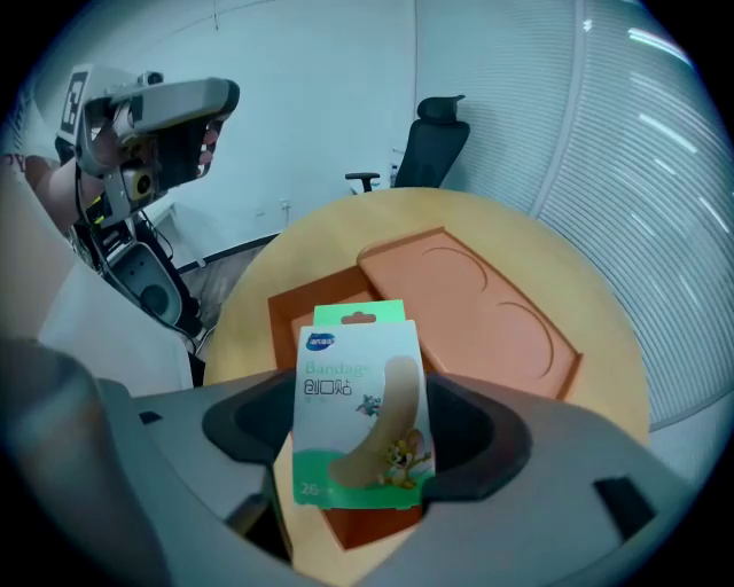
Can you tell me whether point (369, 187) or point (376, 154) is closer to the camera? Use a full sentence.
Looking at point (369, 187) and point (376, 154), what sits nearer the lens is point (369, 187).
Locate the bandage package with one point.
(361, 401)
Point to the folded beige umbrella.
I don't see the folded beige umbrella anywhere in the frame.
